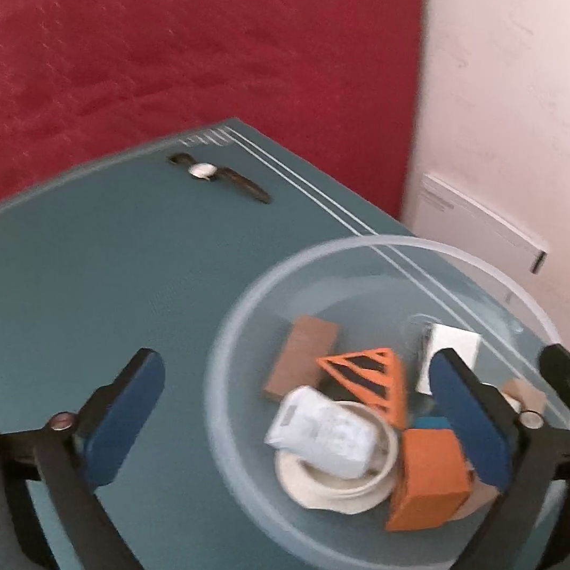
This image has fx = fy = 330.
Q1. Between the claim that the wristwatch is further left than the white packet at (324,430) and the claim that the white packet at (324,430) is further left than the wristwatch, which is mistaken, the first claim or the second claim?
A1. the second claim

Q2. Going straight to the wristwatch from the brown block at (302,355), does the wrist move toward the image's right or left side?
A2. left

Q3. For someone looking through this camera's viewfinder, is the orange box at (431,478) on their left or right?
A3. right

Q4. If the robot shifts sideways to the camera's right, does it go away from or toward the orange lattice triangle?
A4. toward

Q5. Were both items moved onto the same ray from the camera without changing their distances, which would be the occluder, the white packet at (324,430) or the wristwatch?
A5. the white packet

